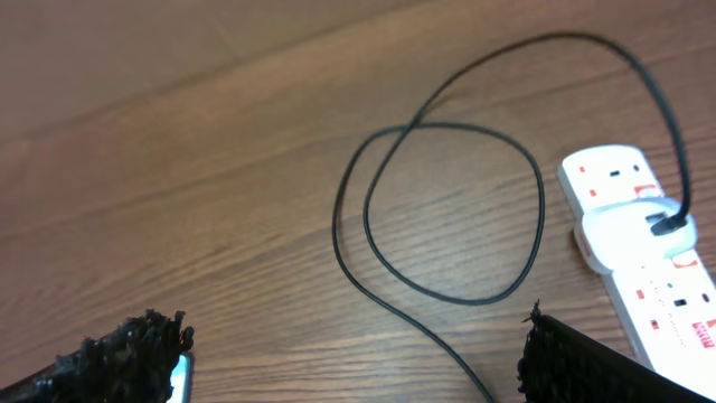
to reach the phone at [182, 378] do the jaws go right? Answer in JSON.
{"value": false}
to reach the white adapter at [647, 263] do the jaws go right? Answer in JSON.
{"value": true}
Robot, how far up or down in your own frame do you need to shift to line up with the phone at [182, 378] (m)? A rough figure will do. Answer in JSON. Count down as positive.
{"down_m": 0.25}
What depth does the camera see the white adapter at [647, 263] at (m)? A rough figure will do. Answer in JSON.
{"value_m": 0.26}
